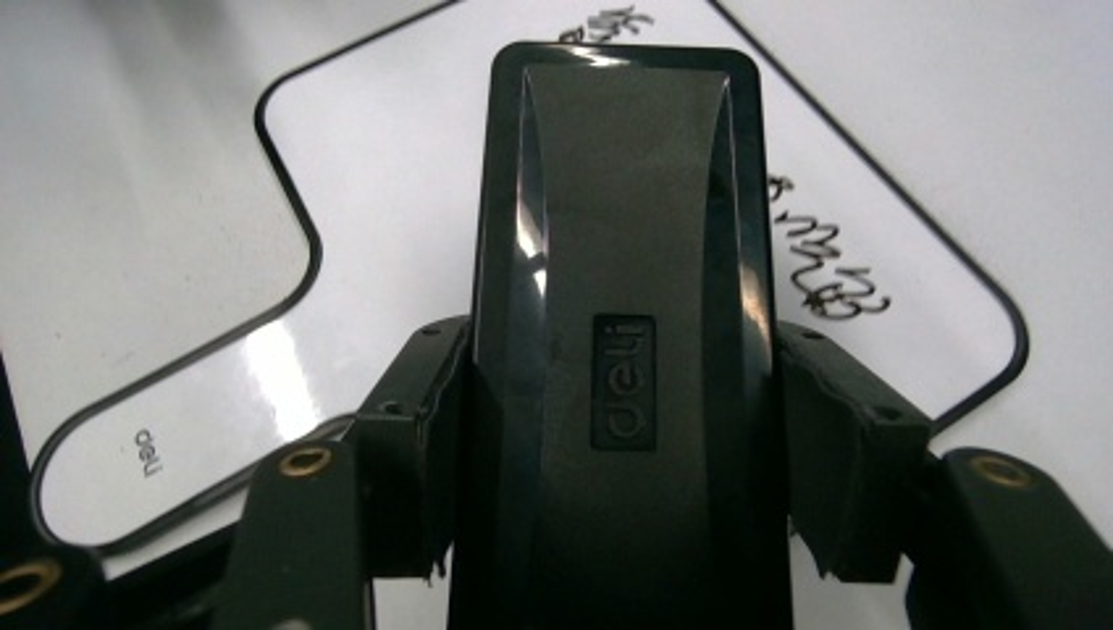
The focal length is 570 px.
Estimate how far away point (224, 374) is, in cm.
15.9
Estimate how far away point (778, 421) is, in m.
0.077
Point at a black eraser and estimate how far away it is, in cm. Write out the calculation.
Position in the image: (618, 342)
Opposite edges: (473, 336), (770, 336)
Apparent size = 770 − 473 = 297 px
Physical size ≈ 4.1 cm
Distance = focal length × physical size ÷ apparent size = 570 × 4.1 ÷ 297 = 7.9 cm
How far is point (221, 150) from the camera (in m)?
0.191
